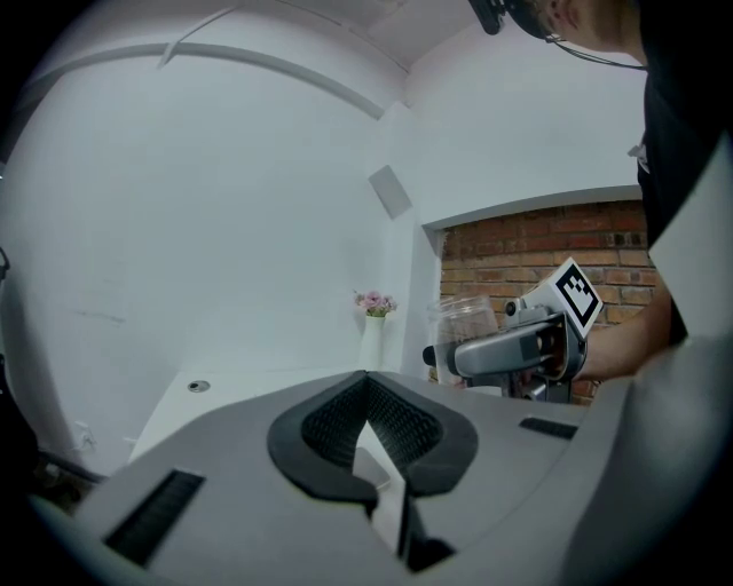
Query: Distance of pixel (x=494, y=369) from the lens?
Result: approximately 10.2 cm
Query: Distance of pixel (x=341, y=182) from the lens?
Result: approximately 66.3 cm
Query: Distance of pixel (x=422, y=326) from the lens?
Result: approximately 74.9 cm
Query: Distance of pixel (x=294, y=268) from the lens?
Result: approximately 57.9 cm
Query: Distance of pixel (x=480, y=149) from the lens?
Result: approximately 48.7 cm
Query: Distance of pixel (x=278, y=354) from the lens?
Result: approximately 55.2 cm
